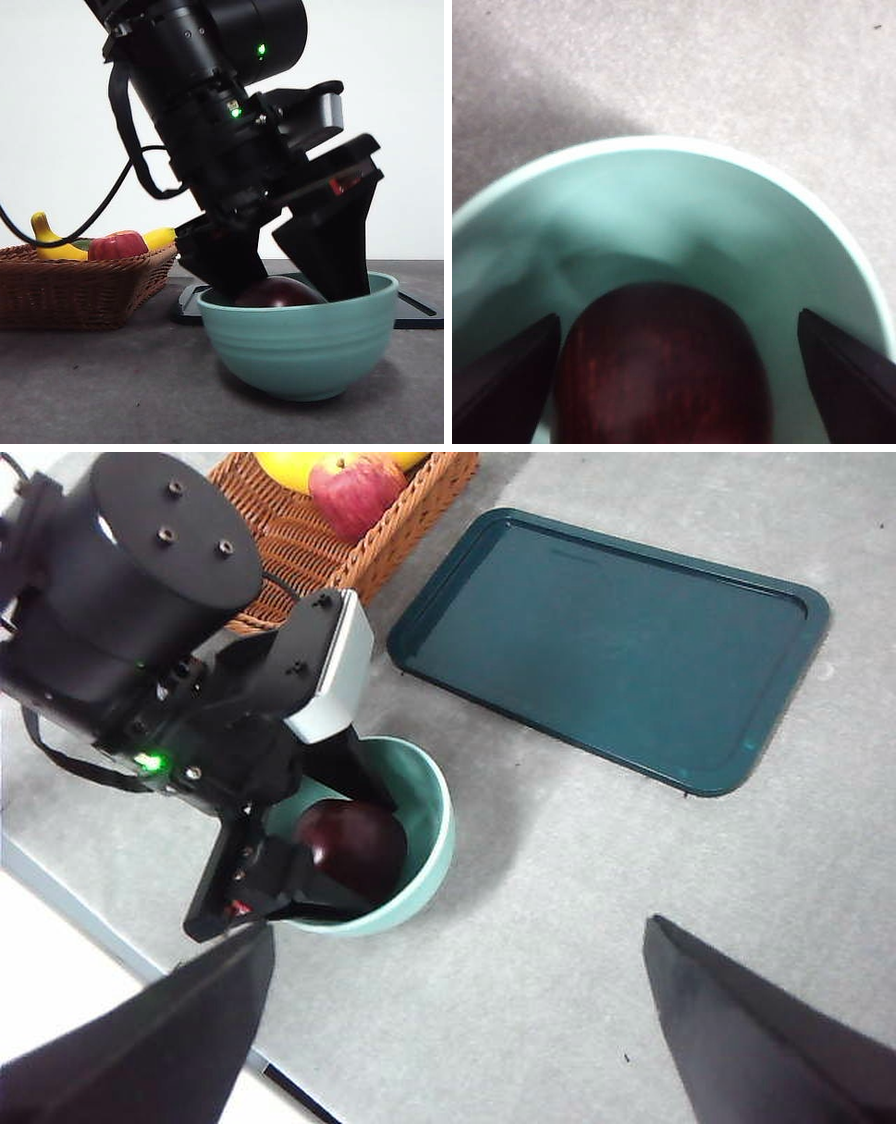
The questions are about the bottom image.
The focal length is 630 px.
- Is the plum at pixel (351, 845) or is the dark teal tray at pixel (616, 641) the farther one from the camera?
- The more distant is the dark teal tray.
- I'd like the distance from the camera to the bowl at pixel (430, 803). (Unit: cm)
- It's 36.9 cm away.
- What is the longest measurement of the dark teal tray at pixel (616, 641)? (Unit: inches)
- I'd guess 10.8 in.
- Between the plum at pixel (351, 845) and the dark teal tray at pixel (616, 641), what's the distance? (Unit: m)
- About 0.233 m.
